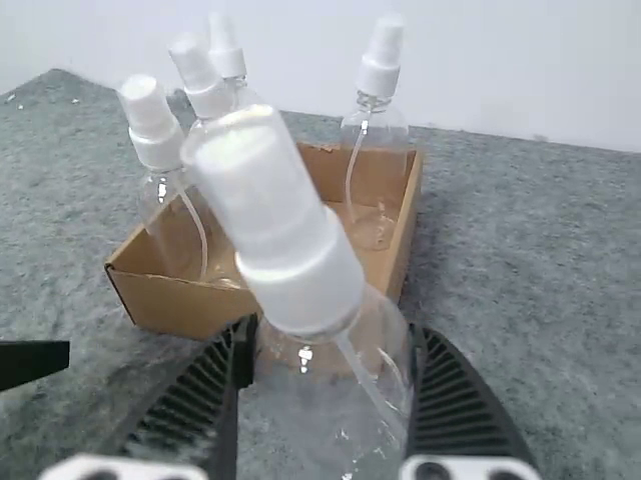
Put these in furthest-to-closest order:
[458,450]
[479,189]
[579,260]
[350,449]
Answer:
[479,189]
[579,260]
[350,449]
[458,450]

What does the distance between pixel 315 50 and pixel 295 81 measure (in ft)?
0.141

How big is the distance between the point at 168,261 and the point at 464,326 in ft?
0.558

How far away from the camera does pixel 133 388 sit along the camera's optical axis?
24.1 centimetres

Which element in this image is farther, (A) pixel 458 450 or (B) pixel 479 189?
(B) pixel 479 189

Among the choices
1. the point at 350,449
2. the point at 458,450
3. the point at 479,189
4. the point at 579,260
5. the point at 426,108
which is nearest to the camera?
the point at 458,450

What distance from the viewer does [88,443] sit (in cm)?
21.9

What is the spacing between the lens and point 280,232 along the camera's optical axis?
8.8cm

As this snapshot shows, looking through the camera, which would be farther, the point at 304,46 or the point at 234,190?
the point at 304,46

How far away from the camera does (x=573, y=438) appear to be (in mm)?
208

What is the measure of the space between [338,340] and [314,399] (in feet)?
0.057

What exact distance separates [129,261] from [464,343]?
192 mm

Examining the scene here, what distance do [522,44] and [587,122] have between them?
0.089 m

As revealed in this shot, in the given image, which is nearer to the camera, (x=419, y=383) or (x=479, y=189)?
(x=419, y=383)

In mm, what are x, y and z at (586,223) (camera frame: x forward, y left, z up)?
(318, -180, 12)

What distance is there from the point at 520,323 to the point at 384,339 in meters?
0.174

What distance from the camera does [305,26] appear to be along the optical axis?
0.442 metres

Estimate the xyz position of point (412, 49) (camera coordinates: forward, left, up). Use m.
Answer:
(0.414, -0.075, 0.175)

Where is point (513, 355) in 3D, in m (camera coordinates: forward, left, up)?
(0.242, -0.098, -0.061)

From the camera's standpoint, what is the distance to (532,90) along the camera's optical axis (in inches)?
15.54

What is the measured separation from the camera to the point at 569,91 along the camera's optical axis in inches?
15.09

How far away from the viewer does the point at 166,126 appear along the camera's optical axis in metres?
0.196

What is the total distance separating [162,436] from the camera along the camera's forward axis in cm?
8.3
